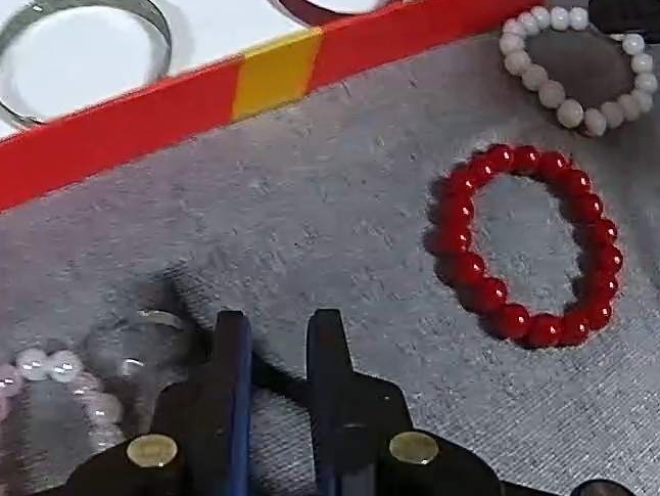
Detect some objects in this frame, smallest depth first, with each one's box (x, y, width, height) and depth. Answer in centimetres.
1. red bead bracelet: [433, 144, 191, 204], 15.7 cm
2. white bead bracelet: [499, 6, 159, 131], 19.9 cm

